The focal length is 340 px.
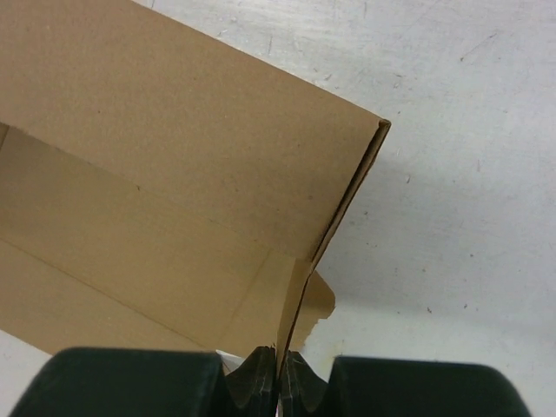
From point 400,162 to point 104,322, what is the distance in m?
0.19

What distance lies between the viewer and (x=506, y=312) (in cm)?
19.5

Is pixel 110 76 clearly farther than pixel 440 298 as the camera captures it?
No

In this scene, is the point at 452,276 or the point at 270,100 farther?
the point at 452,276

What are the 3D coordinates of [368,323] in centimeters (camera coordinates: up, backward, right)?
(-6.9, -20.1, 5.5)

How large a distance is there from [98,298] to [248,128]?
0.522 feet

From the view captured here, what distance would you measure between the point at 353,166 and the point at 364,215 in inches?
3.90

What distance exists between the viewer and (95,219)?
0.635 ft

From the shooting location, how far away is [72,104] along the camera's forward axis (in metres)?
0.09

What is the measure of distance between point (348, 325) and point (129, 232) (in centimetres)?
13.8

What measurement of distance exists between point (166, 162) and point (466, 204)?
6.40 inches

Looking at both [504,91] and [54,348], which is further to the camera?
[54,348]

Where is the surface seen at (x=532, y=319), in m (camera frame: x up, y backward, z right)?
(-0.065, -0.195, 0.148)

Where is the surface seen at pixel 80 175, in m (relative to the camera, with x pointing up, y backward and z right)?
(0.018, -0.192, -0.111)

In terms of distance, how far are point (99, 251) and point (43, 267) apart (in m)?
0.04

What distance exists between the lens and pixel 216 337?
20.1 centimetres

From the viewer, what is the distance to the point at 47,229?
19.6 cm

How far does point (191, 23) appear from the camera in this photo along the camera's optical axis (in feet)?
0.58

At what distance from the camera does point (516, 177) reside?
0.597 ft

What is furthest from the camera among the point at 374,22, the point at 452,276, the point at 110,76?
the point at 452,276

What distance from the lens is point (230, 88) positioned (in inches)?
3.65

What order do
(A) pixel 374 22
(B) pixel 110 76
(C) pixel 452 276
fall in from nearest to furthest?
(B) pixel 110 76, (A) pixel 374 22, (C) pixel 452 276

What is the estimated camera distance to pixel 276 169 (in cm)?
9.9
